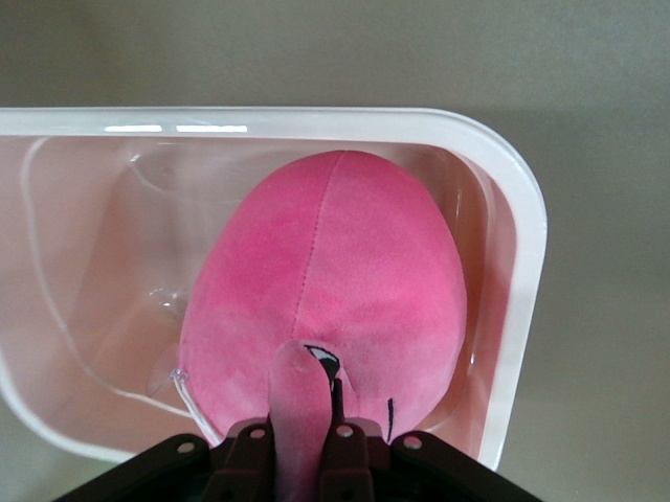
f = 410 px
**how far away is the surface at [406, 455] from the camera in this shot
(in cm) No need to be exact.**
About 10 centimeters.

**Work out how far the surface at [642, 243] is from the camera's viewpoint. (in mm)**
About 296 millimeters.

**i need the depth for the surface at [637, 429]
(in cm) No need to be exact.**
About 36 centimeters.

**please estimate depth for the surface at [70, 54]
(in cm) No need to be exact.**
About 32 centimeters.

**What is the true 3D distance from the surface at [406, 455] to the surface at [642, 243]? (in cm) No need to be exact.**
About 29 centimeters.

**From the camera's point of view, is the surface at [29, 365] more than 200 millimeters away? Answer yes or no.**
Yes.

